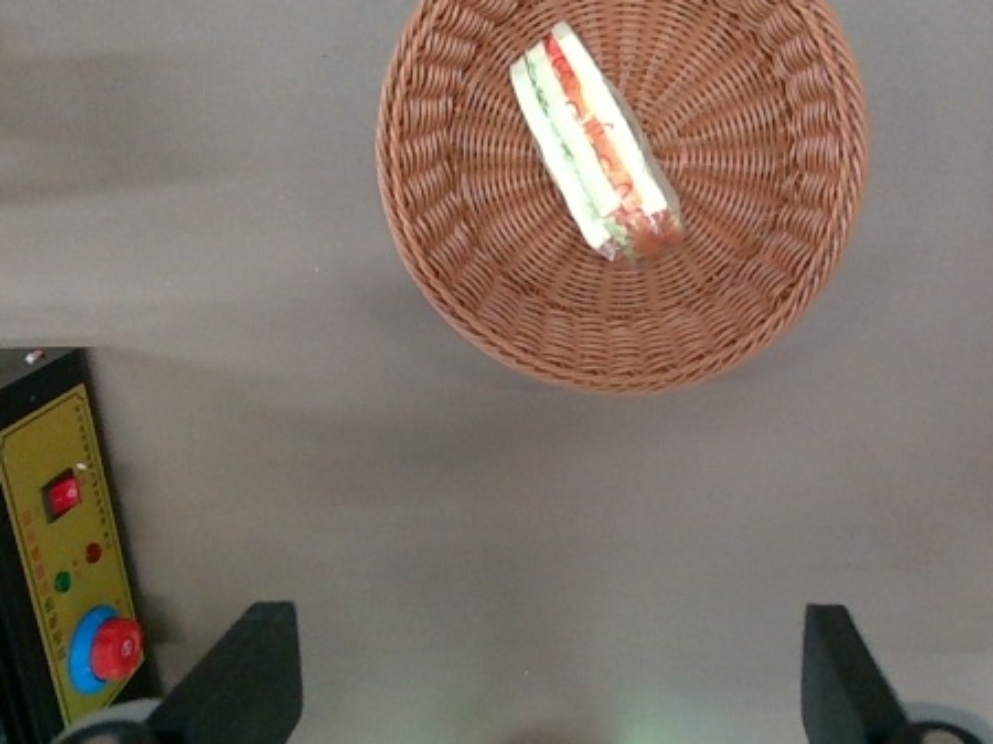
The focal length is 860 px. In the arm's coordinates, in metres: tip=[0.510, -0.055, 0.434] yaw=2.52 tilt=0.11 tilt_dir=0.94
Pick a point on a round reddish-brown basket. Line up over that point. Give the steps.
Round reddish-brown basket: pixel (464, 301)
Going straight down, the gripper lands at: (600, 246)
Offset right in the picture ~ -0.085 m
Offset up in the picture ~ -0.027 m
Picture right, in the arm's axes = (cos(yaw), sin(yaw)) = (cos(2.52), sin(2.52)) = (-0.813, 0.582)
Picture up, in the arm's axes = (-sin(yaw), cos(yaw)) = (-0.582, -0.813)
Move = offset right * picture right + offset up * picture up = -0.085 * (-0.813, 0.582) + (-0.027) * (-0.582, -0.813) = (0.085, -0.028) m
Target = tip + move = (0.510, -0.055) + (0.085, -0.028) = (0.595, -0.083) m
Distance to move = sqrt(0.085**2 + (-0.028)**2) = 0.089 m
Lined up to begin with (within 0.02 m)? 0.089 >= 0.02, so no
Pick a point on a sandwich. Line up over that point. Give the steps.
Sandwich: pixel (592, 144)
Going straight down, the gripper lands at: (600, 246)
Offset right in the picture ~ -0.001 m
Offset up in the picture ~ 0.072 m
Picture right, in the arm's axes = (cos(yaw), sin(yaw)) = (cos(2.52), sin(2.52)) = (-0.813, 0.582)
Picture up, in the arm's axes = (-sin(yaw), cos(yaw)) = (-0.582, -0.813)
Move = offset right * picture right + offset up * picture up = -0.001 * (-0.813, 0.582) + 0.072 * (-0.582, -0.813) = (-0.041, -0.059) m
Target = tip + move = (0.510, -0.055) + (-0.041, -0.059) = (0.469, -0.114) m
Distance to move = sqrt((-0.041)**2 + (-0.059)**2) = 0.072 m
Lined up to begin with (within 0.02 m)? 0.072 >= 0.02, so no
